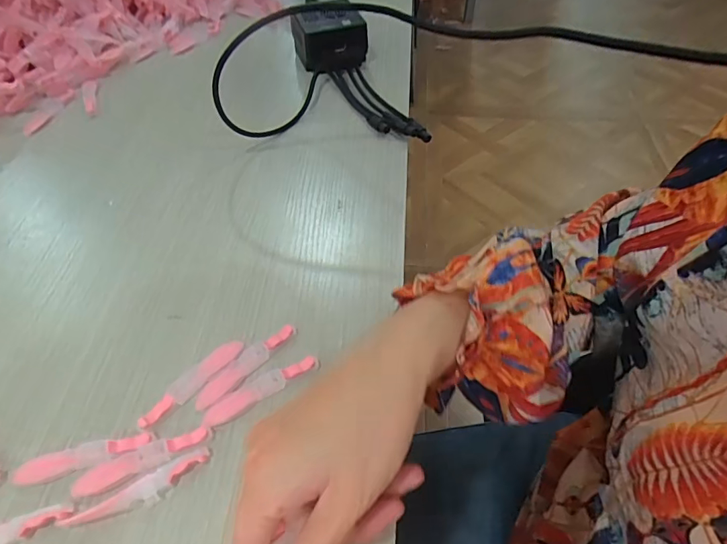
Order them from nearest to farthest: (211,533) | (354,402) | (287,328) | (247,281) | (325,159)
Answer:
(354,402) < (211,533) < (287,328) < (247,281) < (325,159)

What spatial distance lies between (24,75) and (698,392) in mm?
671

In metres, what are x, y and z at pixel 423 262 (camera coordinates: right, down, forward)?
(0.165, -0.026, 1.302)

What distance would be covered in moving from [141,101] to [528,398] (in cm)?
51.5

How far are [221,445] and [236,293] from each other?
0.375 ft

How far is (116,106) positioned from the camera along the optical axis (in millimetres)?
528

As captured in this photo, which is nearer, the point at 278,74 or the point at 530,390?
the point at 530,390

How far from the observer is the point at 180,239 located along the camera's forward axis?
1.297 feet

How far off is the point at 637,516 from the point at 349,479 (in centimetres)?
15.2

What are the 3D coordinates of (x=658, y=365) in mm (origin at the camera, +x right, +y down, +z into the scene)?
(168, 53, 271)

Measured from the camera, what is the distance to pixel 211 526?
260 mm

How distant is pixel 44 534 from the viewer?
0.26 metres

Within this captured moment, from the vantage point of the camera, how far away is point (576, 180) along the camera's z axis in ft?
4.92

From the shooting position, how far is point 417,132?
466 mm

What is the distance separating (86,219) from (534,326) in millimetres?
372

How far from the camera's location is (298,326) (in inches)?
13.37

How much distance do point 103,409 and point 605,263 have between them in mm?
335

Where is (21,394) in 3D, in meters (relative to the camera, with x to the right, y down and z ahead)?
(-0.225, 0.080, 0.313)

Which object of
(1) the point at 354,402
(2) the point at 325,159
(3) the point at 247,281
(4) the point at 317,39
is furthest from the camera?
(4) the point at 317,39

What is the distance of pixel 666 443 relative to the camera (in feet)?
0.77

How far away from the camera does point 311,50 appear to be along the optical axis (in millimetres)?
543

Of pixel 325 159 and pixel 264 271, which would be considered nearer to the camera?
pixel 264 271

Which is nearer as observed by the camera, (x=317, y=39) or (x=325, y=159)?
(x=325, y=159)
